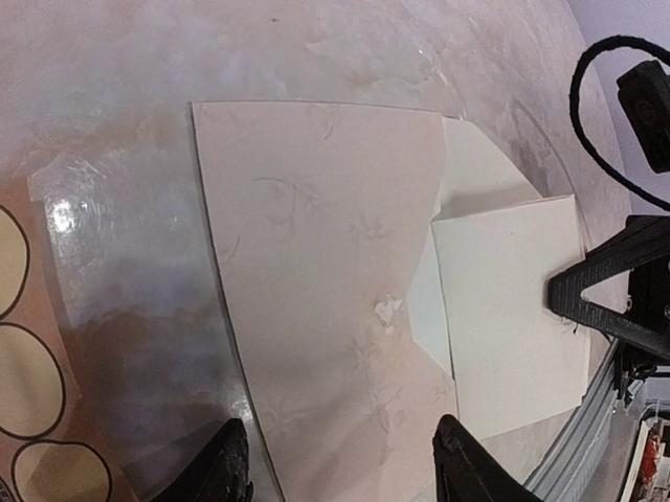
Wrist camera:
**Question:** how far do the fingers have to go forward to get to the pale pinkish envelope located at <321, 190>
[a] 53mm
[b] 25mm
**Answer:** [a] 53mm

**Question:** how far should the hand go to the side and up or down to be in front of the pale pinkish envelope located at <321, 190>
[a] 6mm to the left, 52mm down
[b] 6mm to the left, 52mm up
**Answer:** [b] 6mm to the left, 52mm up

